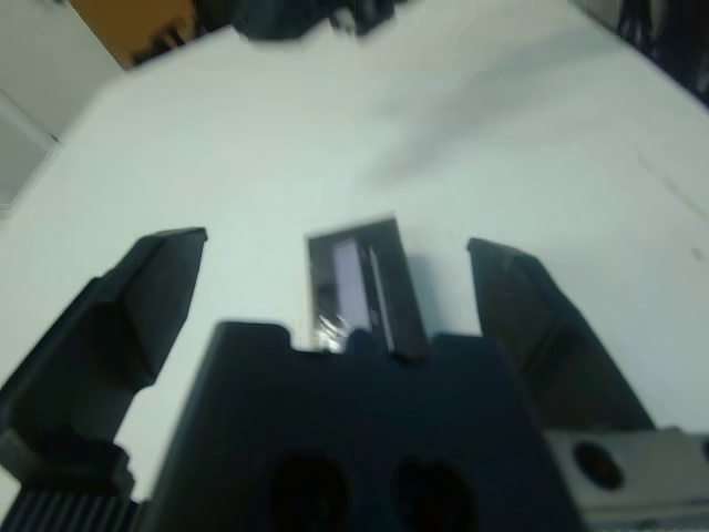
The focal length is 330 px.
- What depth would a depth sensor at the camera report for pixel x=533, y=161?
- 21.9 centimeters
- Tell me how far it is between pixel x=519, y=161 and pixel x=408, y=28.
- 28.6 centimeters
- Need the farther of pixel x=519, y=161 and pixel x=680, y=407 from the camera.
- pixel x=519, y=161
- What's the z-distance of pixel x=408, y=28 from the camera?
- 39.9 centimeters
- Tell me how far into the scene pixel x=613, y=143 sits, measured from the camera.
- 20.5 centimeters
